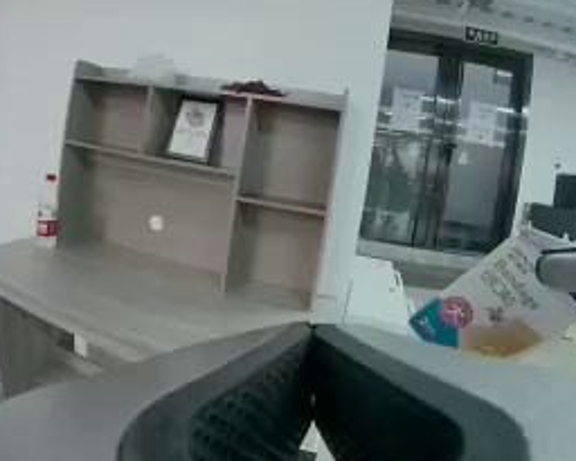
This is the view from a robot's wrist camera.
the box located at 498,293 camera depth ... 0.9 ft.
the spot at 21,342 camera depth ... 3.0 ft.
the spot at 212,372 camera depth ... 0.3 ft.
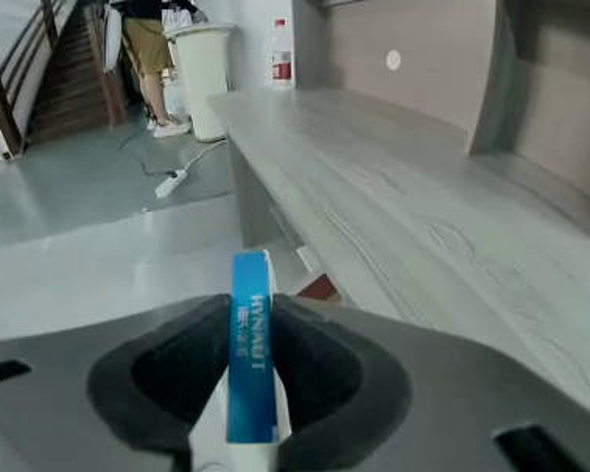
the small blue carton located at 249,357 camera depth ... 0.3 ft.
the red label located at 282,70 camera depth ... 2.0 ft.
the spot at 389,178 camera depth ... 0.9 ft.
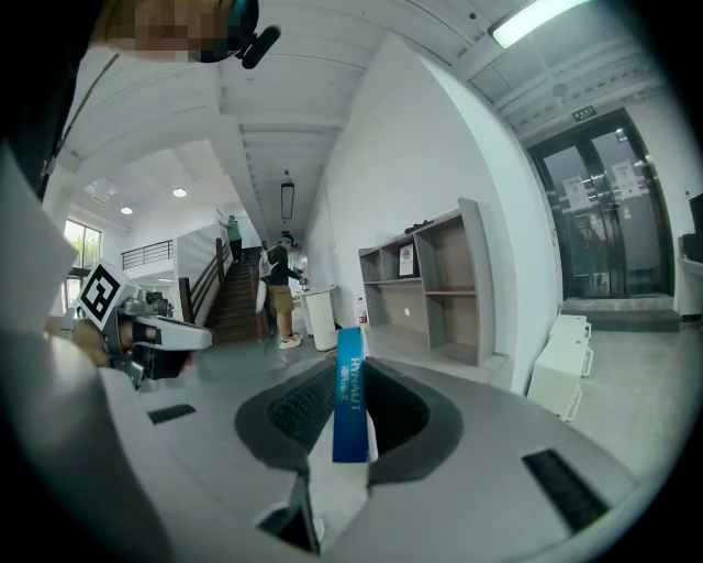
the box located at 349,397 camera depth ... 0.3 ft.
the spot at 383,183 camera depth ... 3.3 ft.
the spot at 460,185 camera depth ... 1.8 ft.
